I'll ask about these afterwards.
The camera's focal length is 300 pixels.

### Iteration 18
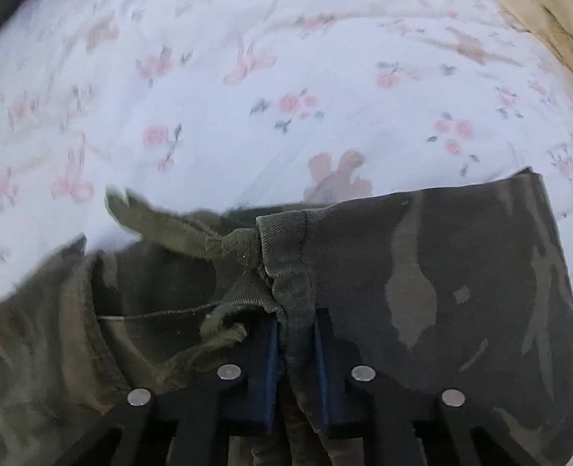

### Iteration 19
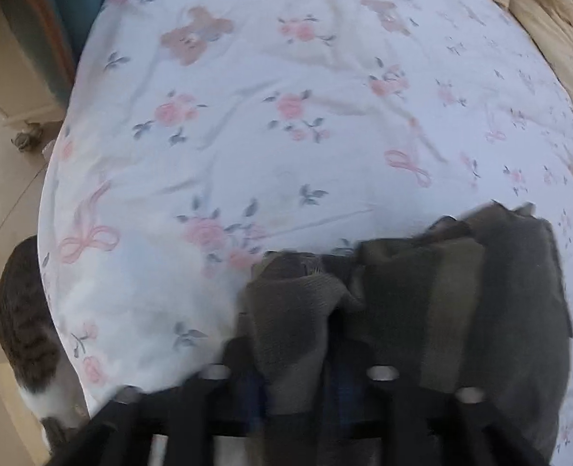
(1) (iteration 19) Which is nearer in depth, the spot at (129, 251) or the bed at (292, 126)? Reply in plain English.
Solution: Going with the spot at (129, 251).
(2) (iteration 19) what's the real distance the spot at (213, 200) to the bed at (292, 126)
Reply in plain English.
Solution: It's about 7.6 cm.
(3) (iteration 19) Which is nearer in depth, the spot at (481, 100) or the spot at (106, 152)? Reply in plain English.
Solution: Pretty sure it's the spot at (106, 152).
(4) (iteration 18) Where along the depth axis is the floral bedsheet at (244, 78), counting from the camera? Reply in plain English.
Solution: 20.4 cm from the camera.
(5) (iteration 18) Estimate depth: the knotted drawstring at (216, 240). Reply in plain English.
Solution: Depth: 11.4 cm.
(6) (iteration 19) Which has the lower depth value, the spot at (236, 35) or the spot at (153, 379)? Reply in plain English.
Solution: the spot at (153, 379)
